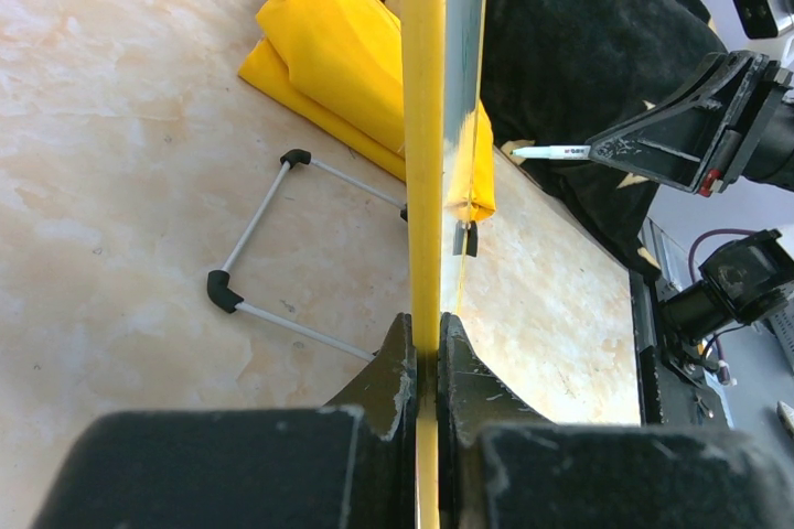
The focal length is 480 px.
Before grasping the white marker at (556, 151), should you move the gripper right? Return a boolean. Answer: true
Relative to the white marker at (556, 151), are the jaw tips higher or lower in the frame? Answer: lower
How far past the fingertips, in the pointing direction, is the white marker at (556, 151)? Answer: about 8.7 inches
